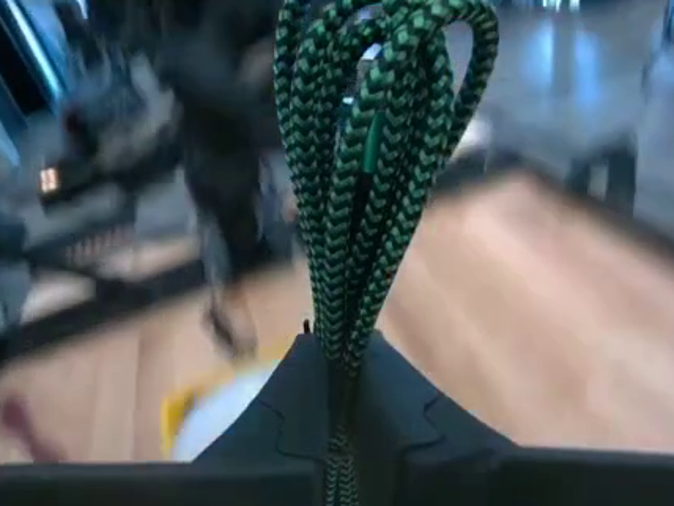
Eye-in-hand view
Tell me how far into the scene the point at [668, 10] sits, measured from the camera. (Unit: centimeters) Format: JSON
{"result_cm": 267.4}
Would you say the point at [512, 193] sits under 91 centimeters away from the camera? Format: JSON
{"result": true}
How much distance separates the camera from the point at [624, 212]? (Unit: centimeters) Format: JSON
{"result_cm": 55.1}
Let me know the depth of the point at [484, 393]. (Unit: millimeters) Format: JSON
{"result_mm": 422}
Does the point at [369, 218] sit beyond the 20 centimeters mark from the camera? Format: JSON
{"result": false}
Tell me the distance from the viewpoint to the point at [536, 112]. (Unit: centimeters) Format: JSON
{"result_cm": 293.9}
